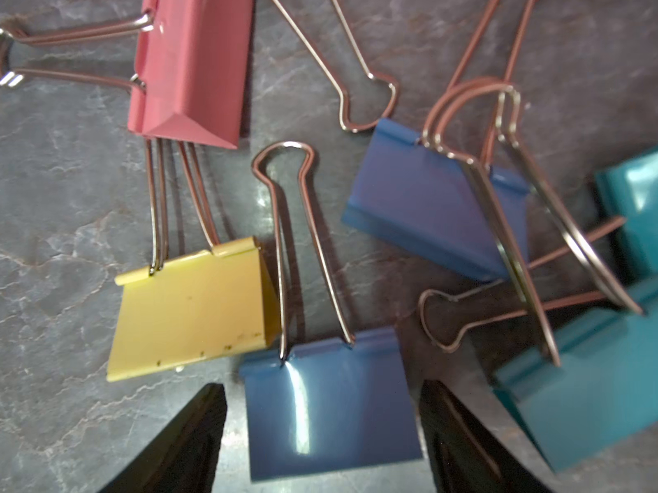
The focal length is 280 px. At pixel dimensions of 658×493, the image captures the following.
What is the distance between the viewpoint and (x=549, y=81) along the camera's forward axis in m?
0.09

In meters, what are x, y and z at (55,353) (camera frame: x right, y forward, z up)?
(-0.111, 0.108, -0.040)

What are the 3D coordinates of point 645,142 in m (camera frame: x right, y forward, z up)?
(0.102, 0.093, 0.031)

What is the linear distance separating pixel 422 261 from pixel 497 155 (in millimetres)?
41

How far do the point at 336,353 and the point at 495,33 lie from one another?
0.11 meters

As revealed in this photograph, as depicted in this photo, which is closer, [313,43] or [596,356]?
[596,356]

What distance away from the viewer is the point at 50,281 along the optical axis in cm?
10.6

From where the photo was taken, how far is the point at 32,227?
10.4cm

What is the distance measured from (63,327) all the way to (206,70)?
0.358ft

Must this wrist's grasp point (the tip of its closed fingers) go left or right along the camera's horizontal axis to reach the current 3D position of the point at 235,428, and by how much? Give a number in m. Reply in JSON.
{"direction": "left", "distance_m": 0.033}

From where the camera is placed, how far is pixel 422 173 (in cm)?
8.3

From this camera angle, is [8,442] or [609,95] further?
[8,442]

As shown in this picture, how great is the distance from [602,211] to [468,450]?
8.5 centimetres

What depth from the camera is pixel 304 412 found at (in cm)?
8.9

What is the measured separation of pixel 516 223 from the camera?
82 mm

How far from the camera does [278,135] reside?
0.320 feet

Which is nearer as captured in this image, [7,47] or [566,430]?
[566,430]

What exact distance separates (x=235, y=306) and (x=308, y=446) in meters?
0.05

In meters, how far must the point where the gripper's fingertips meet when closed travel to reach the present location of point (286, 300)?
0.03

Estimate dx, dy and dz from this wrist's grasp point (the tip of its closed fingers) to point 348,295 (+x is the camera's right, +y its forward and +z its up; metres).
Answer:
(0.010, 0.005, 0.033)

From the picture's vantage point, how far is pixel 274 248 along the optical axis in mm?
101

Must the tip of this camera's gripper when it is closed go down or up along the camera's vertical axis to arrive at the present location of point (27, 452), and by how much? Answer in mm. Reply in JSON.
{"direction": "down", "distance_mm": 31}

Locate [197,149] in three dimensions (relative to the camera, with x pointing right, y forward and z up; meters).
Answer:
(-0.048, 0.099, 0.033)

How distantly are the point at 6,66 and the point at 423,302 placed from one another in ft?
0.58

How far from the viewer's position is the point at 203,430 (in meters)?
0.08
